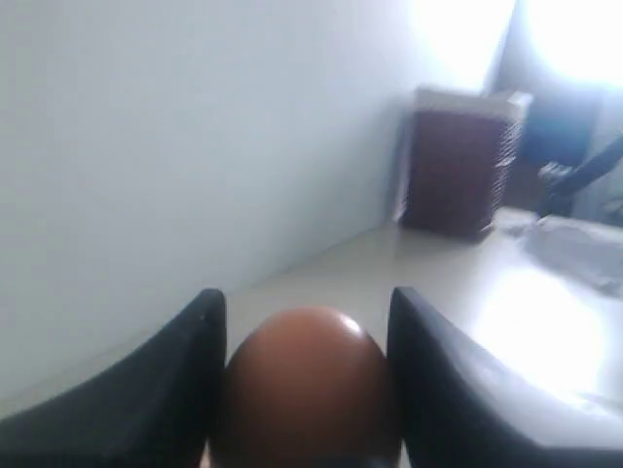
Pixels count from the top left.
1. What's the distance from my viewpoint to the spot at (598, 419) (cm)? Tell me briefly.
Looks like 6 cm.
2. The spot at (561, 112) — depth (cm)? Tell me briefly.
284 cm.
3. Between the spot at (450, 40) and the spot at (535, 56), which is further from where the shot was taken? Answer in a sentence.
The spot at (535, 56), it's more distant.
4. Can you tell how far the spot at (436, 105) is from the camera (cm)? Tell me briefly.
Roughly 125 cm from the viewpoint.
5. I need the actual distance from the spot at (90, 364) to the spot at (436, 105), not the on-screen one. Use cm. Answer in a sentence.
It's about 101 cm.
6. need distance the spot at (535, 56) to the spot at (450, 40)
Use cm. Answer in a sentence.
I'd say 177 cm.
